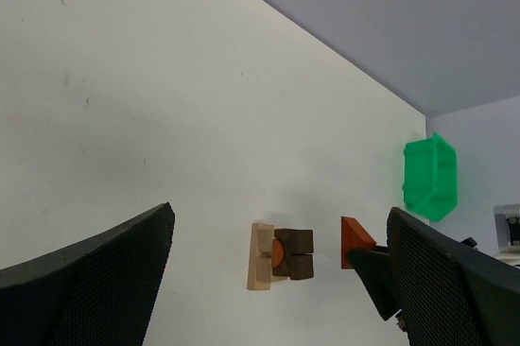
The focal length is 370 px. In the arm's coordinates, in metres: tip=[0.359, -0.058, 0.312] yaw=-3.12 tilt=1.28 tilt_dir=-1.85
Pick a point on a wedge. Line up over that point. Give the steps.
Wedge: pixel (354, 241)
Spot straight below the gripper: (66, 243)
Gap right in the image ≈ 0.240 m
Gap up in the image ≈ 0.011 m
Image right, in the arm's axes = (cos(yaw), sin(yaw)) = (cos(-3.12), sin(-3.12)) = (-1.000, -0.022)
Image up, in the arm's axes = (-sin(yaw), cos(yaw)) = (0.022, -1.000)
Move = gap right · image right + gap up · image up = 0.240 · (-1.000, -0.022) + 0.011 · (0.022, -1.000) = (-0.240, -0.016) m
Goal = tip + move = (0.359, -0.058) + (-0.240, -0.016) = (0.119, -0.074) m
Distance to move = √((-0.240)² + (-0.016)²) = 0.241 m
Lined up before moving (within 0.02 m)? 0.241 ≥ 0.02, so no
